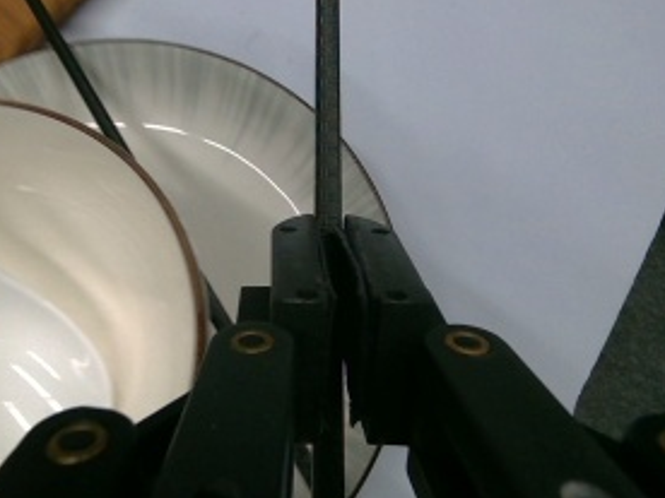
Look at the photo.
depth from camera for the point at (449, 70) 217 millimetres.
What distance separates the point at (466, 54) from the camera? 220 millimetres.
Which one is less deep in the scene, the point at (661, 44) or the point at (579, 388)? The point at (579, 388).
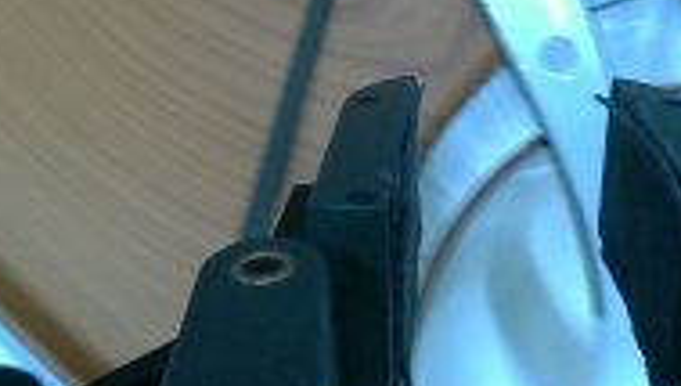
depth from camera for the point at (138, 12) 230 millimetres.
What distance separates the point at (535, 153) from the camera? 135 millimetres.
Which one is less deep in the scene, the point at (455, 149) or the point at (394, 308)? The point at (394, 308).
